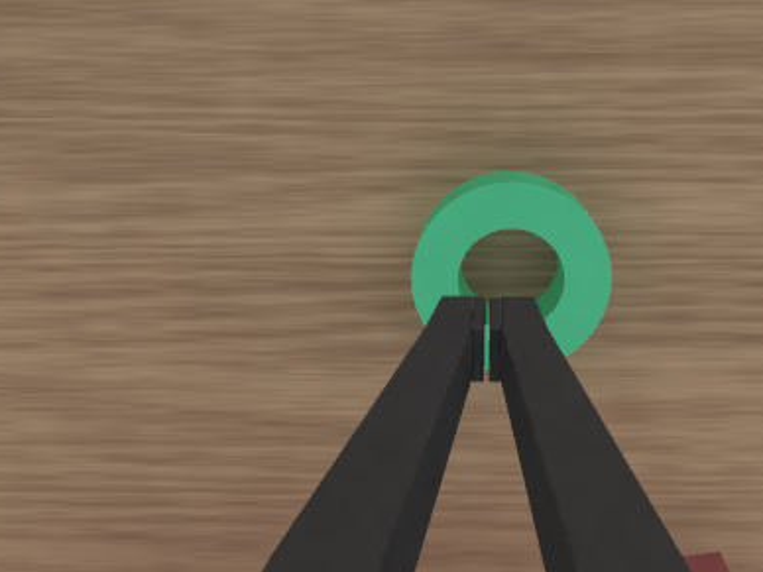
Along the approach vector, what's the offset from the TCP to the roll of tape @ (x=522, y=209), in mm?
roughly 54 mm
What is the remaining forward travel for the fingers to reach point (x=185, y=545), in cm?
roughly 6.7 cm
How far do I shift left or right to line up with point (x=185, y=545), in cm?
11.0 cm to the left
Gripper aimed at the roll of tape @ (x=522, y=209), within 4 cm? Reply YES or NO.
YES
